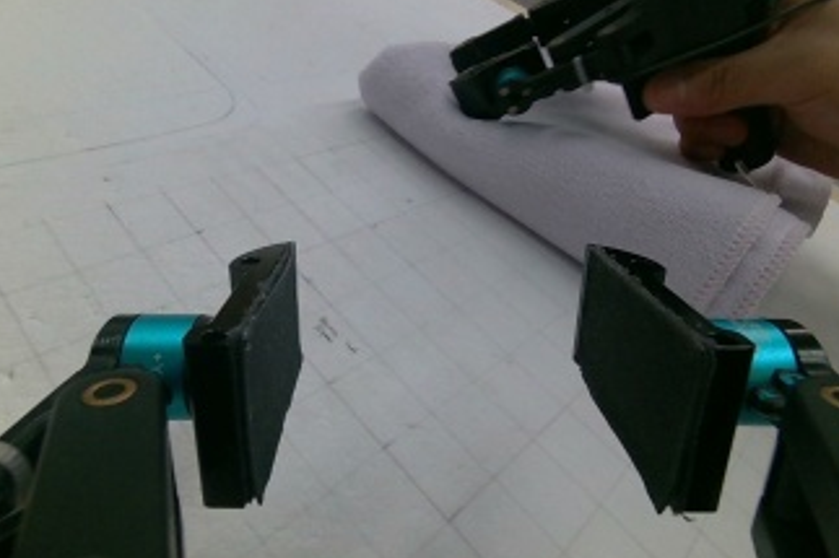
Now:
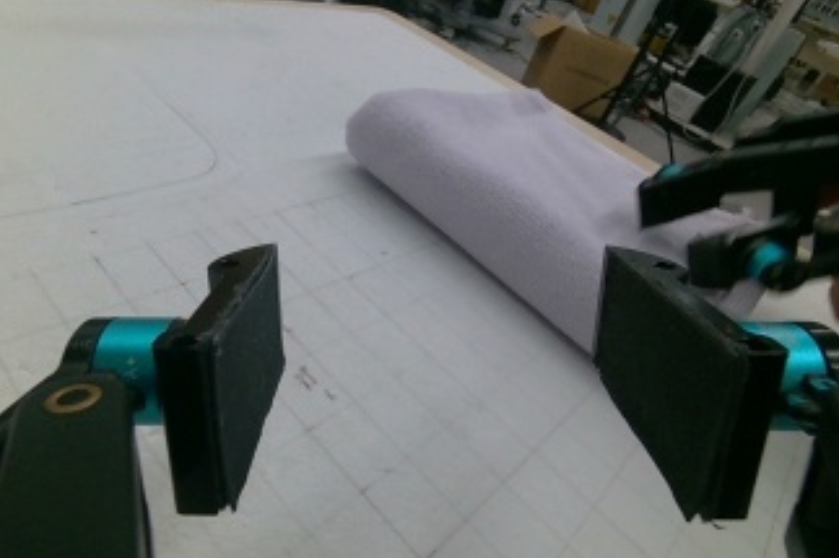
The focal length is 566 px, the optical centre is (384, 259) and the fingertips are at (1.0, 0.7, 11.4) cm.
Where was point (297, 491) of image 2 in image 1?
[317, 446]
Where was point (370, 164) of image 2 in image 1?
[385, 118]
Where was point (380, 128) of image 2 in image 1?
[393, 83]
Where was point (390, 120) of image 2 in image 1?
[403, 76]
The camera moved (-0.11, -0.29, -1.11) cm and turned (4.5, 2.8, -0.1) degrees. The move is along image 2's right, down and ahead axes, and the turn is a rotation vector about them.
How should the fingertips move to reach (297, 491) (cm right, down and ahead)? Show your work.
In image 1: (317, 446)
Lens distortion: small
Corrected for the turn = (317, 446) rotated by (-4.5, -2.8, 0.1) degrees = (286, 498)
Shift in x = 286 - 297 = -11 px
Pixels from centre = 286 - 384 = -98 px
Depth = (focal length * move right - pixels from centre * move ahead) / shift = (566 * (-0.11) - (-98) * (-1.11)) / (-11) = (-62.26 - 108.78) / (-11) = -171.04 / (-11) = 15.5 cm
Right of the camera = (x - centre x) * depth / focal length = (297 - 384) * 15.5 / 566 = -2.4 cm
Down from the camera = (y - centre y) * depth / focal length = (491 - 259) * 15.5 / 566 = 6.4 cm
Offset = (right, down, depth) - fingertips = (-2.4, 6.4, 15.5) - (1.0, 0.7, 11.4) = (-3.4, 5.7, 4.1) cm
Between the fingers? no
